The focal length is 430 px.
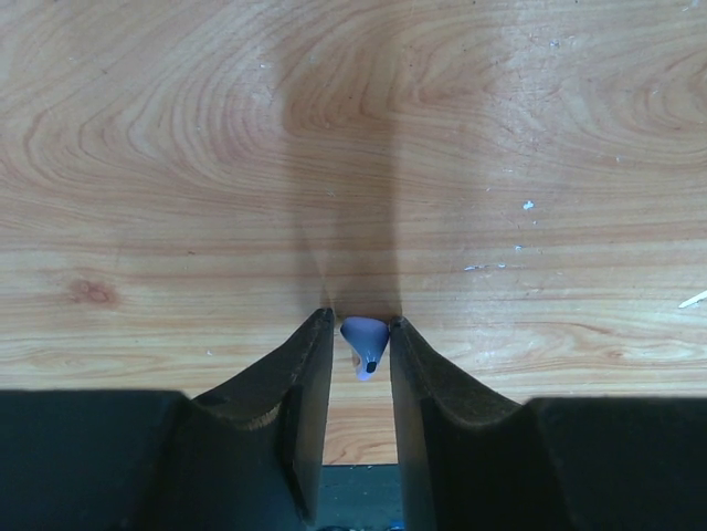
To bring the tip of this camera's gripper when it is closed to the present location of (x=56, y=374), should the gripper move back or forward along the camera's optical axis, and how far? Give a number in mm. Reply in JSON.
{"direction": "forward", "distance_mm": 25}

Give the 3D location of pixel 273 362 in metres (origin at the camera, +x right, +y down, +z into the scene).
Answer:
(-0.020, 0.021, 0.097)

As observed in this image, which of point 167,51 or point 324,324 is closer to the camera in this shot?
point 167,51

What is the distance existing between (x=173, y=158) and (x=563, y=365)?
0.495 ft

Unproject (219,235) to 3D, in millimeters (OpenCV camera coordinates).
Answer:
(-43, -10, 131)

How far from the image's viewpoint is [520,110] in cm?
10.6

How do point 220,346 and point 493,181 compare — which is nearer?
point 493,181

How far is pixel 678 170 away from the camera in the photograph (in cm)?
11.4

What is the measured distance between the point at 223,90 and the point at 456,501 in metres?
0.100

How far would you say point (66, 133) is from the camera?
11.3 cm

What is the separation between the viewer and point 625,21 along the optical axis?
0.094 m

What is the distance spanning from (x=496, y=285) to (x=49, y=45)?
13.6 cm

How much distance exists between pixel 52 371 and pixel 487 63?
0.193 m

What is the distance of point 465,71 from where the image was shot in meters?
0.101

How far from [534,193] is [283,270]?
0.257ft

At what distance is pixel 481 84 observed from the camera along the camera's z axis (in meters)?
0.103

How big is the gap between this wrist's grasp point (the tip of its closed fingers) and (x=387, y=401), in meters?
0.047

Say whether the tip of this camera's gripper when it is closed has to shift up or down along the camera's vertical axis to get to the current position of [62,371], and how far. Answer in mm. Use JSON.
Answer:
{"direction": "down", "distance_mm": 23}

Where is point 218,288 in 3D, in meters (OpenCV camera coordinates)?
(-0.047, 0.006, 0.144)

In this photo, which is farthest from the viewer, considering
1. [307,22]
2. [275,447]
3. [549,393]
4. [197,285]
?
[549,393]

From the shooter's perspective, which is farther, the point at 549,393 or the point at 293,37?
the point at 549,393

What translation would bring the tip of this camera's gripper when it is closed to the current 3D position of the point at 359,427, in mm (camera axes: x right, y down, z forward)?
(0, 51, 41)

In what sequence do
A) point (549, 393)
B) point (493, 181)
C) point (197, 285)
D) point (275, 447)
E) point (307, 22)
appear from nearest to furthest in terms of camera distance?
point (275, 447) → point (307, 22) → point (493, 181) → point (197, 285) → point (549, 393)

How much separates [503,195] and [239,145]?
0.073 metres

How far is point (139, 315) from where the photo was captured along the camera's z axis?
0.153 m

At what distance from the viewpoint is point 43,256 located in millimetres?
138

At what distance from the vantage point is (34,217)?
5.07 inches
